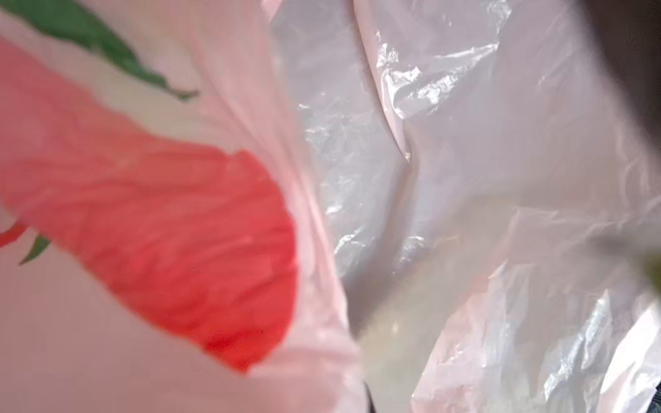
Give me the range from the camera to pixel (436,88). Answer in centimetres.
About 26.8 cm
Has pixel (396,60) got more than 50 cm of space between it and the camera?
No
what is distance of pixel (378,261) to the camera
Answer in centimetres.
About 26.8 cm
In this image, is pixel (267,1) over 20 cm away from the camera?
Yes
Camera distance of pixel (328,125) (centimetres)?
About 26.1 cm
